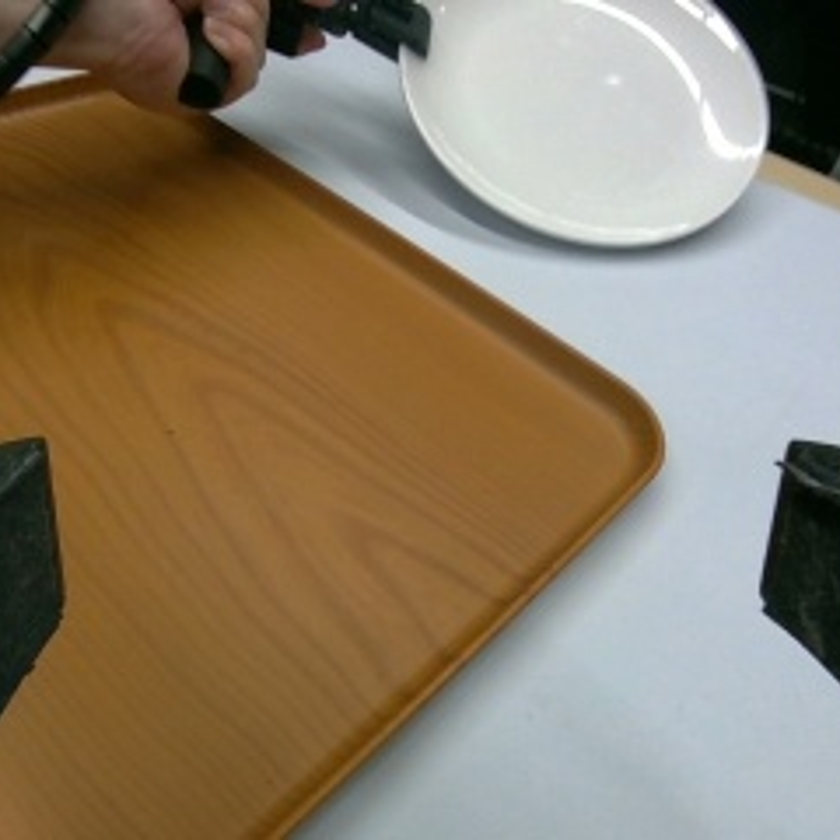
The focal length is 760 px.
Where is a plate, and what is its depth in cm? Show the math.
Position in the image: (593, 106)
Edge pixels: (414, 124), (768, 124)
Apparent span = 768 - 414 = 354 px
True span ~ 19.3 cm
Depth = focal length * true span / apparent span = 760 * 19.3 / 354 = 41.4 cm
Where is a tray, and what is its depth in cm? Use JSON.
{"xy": [183, 435], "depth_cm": 26.8}
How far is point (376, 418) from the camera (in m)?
0.28
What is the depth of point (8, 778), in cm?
18.6
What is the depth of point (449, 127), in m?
0.40
